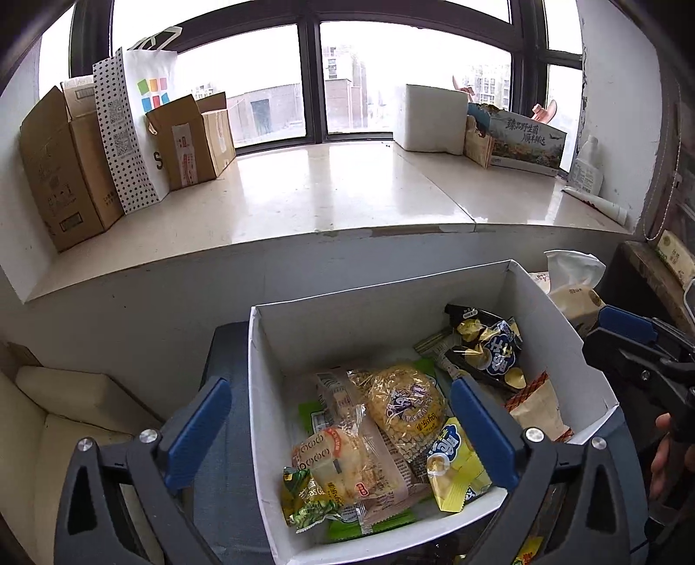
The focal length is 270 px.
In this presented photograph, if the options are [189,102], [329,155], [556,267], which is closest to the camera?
[556,267]

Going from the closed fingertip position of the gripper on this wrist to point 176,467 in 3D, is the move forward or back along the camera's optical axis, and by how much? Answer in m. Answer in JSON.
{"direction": "back", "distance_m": 0.073}

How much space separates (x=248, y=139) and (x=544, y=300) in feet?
2.714

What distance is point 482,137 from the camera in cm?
46.5

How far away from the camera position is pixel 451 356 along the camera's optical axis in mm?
232

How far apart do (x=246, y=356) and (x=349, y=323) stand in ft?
0.522

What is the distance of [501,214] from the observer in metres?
0.328

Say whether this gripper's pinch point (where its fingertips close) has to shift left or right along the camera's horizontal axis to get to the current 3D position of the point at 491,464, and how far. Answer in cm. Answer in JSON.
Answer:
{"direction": "right", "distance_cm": 5.0}

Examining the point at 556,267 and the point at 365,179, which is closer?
the point at 556,267

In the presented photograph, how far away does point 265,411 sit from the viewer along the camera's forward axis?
0.610 ft

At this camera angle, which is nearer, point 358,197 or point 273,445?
point 273,445

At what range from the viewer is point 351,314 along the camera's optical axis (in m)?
0.255

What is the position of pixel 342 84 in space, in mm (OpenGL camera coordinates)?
(0, 629, -585)

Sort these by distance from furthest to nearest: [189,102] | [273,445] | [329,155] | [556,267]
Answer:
[329,155], [189,102], [556,267], [273,445]

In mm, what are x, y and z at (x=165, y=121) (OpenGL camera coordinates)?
(-374, 379, -373)

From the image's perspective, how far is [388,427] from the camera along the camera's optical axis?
0.209 meters

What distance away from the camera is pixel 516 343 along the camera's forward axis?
22.2 centimetres

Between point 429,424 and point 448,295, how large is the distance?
0.133m

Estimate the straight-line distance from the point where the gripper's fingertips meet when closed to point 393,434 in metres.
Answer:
0.115

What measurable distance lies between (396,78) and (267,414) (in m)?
0.876

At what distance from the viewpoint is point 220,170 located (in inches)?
20.78

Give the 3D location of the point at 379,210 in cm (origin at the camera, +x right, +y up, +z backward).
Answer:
(4.7, 11.7, -32.8)

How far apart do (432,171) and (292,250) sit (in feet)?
1.116

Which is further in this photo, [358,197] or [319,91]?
[319,91]

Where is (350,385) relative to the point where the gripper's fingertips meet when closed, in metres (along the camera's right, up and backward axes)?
(0.007, -0.047, -0.121)

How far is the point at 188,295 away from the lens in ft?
1.060

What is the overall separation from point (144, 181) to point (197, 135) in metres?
0.150
